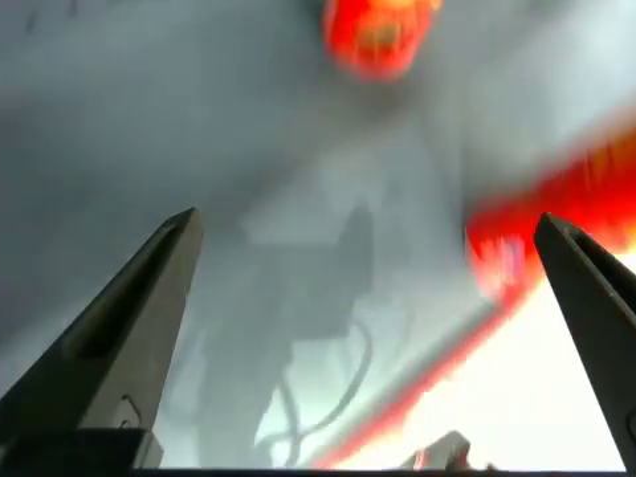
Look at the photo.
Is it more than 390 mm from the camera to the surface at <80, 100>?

No.

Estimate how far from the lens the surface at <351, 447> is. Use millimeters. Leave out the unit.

236

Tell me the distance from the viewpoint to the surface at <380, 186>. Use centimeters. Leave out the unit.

28.2

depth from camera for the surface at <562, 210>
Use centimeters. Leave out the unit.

19.0

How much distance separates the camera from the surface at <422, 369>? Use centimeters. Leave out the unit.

24.9

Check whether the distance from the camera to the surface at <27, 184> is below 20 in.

Yes.

